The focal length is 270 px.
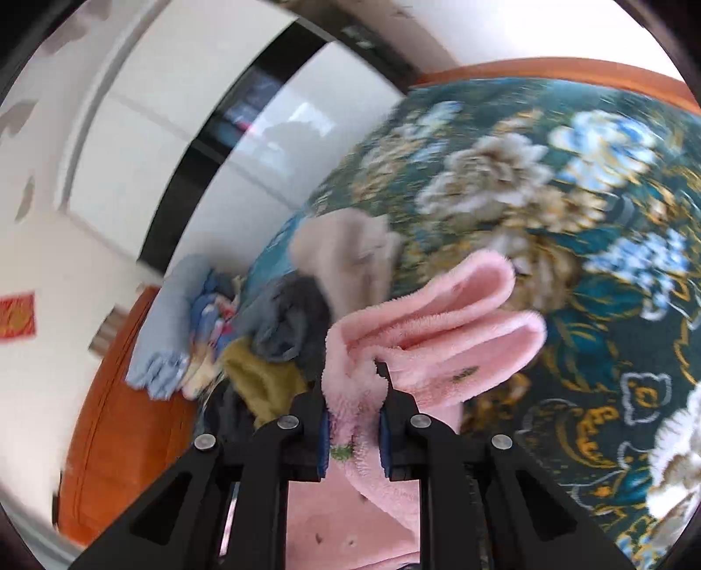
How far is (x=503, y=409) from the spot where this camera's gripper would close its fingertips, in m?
0.200

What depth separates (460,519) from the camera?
0.039m

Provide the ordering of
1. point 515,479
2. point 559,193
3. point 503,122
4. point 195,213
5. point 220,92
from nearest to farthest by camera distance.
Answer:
point 515,479
point 559,193
point 503,122
point 220,92
point 195,213

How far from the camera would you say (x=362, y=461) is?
0.097m

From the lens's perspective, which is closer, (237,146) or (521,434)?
(521,434)

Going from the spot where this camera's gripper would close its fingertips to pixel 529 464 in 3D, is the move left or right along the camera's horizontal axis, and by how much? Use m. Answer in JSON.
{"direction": "right", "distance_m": 0.047}

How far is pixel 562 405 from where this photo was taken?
178 millimetres

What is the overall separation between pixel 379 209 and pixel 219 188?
1.315m

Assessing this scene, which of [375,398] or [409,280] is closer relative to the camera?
[375,398]

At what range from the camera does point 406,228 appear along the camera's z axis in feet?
1.737

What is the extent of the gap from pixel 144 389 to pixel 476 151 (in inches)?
65.05

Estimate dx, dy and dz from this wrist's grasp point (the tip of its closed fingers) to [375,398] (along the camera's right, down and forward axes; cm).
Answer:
(0.9, -0.1, -3.6)

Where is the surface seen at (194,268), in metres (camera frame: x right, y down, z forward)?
(-0.841, -0.181, 1.290)

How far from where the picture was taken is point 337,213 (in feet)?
1.770

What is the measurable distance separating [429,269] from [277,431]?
1.282ft

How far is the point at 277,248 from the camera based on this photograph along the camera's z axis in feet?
4.315

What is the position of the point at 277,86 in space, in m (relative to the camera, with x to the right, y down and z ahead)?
(-0.421, -1.274, 1.170)

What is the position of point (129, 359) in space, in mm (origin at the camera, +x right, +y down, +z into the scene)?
(-1229, 322, 1106)

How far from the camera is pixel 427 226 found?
479 millimetres

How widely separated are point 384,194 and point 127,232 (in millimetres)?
1960

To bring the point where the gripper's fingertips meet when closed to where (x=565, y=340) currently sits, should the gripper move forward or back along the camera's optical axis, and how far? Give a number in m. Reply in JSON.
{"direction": "forward", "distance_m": 0.075}

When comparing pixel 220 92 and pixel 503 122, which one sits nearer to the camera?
pixel 503 122

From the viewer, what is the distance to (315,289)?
49.1cm

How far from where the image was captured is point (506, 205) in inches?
13.51

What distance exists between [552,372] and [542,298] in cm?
8.7

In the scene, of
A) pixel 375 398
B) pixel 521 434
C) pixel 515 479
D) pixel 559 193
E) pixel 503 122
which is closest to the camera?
pixel 515 479

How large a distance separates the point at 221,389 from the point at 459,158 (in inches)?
39.11
